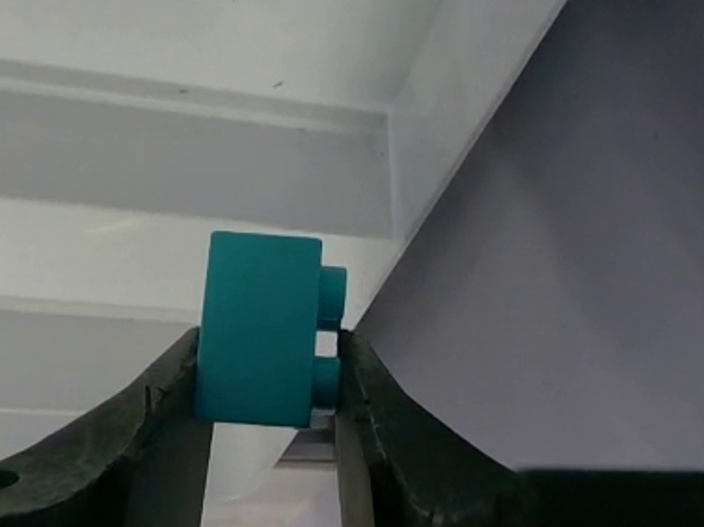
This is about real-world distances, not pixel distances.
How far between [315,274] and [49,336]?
0.15m

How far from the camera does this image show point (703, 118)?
0.519 feet

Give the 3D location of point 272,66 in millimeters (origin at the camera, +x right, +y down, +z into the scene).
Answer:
(-18, -45, 166)

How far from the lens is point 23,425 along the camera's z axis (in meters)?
0.29

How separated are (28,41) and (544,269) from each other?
145mm

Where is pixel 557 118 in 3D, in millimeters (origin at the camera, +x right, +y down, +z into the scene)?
(57, -40, 206)

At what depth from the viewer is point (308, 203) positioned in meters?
0.17

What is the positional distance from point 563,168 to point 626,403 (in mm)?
64

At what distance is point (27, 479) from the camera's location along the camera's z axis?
0.07 metres

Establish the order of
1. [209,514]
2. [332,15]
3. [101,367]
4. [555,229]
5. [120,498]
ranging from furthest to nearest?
[209,514] > [101,367] > [555,229] > [332,15] > [120,498]

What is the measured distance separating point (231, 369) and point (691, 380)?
10.2 centimetres

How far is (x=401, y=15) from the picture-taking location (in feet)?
0.52

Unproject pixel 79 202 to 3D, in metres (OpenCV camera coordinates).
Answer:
(-0.059, -0.013, 0.153)

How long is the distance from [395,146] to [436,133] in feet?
0.08

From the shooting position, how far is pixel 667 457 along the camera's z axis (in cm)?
17.0

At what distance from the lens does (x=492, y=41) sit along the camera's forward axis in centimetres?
13.6

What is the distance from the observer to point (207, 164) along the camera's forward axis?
0.17m

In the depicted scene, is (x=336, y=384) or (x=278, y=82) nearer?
(x=336, y=384)

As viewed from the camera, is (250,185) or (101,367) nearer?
(250,185)

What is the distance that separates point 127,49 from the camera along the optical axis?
15.6 centimetres

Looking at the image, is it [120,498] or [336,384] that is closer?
[120,498]

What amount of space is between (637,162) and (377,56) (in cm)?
6.6

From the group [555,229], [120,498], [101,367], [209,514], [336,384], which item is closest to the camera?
[120,498]
